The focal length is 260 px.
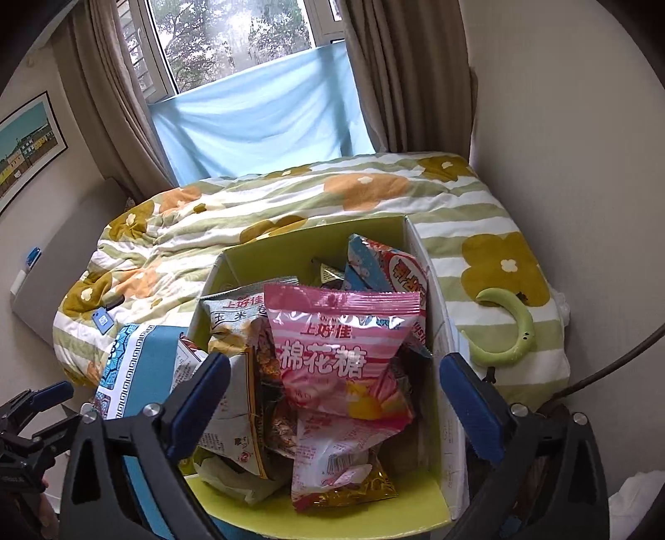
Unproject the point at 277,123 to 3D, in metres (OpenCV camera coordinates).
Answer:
(-0.296, -0.866, 1.163)

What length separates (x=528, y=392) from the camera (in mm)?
388

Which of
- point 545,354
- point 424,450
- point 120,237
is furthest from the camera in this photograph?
point 120,237

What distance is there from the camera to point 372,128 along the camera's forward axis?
106.3cm

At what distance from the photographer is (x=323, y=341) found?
6.55 inches

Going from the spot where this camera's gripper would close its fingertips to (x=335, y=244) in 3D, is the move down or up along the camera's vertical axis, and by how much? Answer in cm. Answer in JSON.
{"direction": "up", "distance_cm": 8.6}

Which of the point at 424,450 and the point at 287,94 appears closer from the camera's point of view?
the point at 424,450

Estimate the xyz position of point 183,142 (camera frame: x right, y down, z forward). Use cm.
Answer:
(-90.6, -85.6, 118.5)

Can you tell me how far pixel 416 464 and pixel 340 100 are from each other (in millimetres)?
1433

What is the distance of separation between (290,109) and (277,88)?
14.3cm

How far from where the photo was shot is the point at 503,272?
0.543 m

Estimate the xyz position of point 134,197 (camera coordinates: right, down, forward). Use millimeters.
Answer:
(-1294, -562, 1230)

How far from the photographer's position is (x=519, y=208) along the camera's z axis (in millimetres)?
747

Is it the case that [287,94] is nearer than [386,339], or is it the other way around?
[386,339]

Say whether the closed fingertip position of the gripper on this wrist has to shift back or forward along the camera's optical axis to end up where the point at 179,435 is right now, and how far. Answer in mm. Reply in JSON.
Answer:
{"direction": "back", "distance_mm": 68}

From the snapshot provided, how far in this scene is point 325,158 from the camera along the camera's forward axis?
134.6 centimetres

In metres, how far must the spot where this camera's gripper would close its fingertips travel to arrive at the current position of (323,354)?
0.038

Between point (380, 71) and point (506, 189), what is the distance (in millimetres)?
720

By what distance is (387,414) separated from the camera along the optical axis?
0.546ft

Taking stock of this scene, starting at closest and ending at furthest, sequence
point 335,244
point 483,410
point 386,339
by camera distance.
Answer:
point 483,410 < point 386,339 < point 335,244

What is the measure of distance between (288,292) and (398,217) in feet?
0.583

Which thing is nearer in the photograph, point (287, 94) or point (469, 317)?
point (469, 317)

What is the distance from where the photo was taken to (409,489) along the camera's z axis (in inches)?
6.32

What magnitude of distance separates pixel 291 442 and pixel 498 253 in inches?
26.04

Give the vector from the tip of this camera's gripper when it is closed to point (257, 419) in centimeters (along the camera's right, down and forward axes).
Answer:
(-5.8, 6.7, 3.9)

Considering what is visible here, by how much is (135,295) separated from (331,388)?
101.7 centimetres

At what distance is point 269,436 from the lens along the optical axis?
0.583ft
